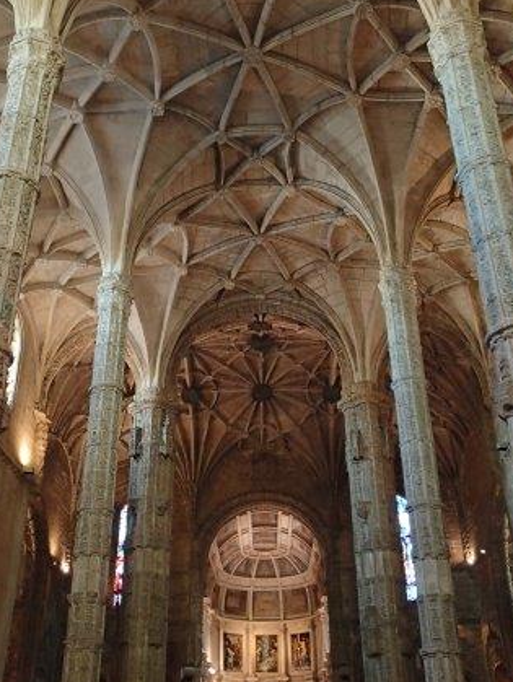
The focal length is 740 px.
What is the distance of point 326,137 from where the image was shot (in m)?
21.9

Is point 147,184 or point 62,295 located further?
point 62,295

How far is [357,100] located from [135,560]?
15234mm

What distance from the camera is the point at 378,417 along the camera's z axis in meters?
25.9

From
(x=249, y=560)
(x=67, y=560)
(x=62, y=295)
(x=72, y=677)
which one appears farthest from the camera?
(x=249, y=560)

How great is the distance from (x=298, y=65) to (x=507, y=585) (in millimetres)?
25009

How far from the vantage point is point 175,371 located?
27.7 m

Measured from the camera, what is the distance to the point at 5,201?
10837mm

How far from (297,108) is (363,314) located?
906 centimetres

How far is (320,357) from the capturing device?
37.6 m

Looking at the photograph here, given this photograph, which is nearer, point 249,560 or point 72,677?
point 72,677

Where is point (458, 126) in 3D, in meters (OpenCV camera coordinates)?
(3.23, -3.44, 12.01)

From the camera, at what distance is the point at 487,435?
1201 inches

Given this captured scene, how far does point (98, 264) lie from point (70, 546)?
1948 cm

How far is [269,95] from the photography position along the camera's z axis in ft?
68.9

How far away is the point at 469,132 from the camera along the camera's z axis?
11.7 m

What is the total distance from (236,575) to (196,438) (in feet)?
53.9

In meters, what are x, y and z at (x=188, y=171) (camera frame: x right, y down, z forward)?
(-2.13, -5.27, 22.94)

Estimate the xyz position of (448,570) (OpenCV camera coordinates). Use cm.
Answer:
(415, 496, 1602)

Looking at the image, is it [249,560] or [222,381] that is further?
[249,560]

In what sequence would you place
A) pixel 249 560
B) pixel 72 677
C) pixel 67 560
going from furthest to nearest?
pixel 249 560 > pixel 67 560 > pixel 72 677

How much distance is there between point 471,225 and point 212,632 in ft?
144

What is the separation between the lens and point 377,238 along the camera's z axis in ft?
69.3
